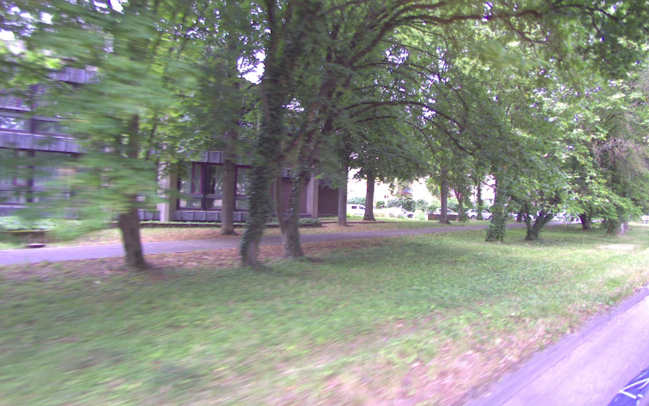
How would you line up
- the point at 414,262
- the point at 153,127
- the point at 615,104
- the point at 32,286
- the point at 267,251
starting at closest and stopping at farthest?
the point at 32,286 < the point at 153,127 < the point at 414,262 < the point at 267,251 < the point at 615,104

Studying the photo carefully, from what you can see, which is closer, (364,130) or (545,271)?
(545,271)

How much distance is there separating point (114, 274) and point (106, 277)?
0.17m

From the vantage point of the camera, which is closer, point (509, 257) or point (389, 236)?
point (509, 257)

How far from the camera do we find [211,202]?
2036 centimetres

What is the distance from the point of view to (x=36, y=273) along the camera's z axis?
24.8ft

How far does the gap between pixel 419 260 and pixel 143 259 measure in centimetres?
706

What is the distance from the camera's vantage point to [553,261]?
9.30 metres

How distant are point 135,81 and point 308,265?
6.92 m

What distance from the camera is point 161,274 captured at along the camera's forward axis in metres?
8.13

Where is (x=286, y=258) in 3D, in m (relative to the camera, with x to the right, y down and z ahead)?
(-1.03, 1.43, 9.97)

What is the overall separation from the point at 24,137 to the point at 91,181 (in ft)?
60.7

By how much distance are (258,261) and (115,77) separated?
297 inches

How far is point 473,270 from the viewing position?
27.3 feet

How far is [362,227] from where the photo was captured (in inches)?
837

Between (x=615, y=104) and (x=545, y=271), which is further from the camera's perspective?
(x=615, y=104)

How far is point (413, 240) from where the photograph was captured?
48.7ft

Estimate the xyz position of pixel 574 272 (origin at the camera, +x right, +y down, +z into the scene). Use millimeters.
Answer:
(5481, 1468, 8074)

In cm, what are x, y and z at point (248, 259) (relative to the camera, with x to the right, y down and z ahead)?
(-176, 125, 866)

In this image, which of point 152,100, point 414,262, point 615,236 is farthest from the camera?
point 615,236

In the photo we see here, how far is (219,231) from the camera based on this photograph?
16.1m

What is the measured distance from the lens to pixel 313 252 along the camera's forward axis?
11673mm

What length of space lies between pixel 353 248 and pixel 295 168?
345cm
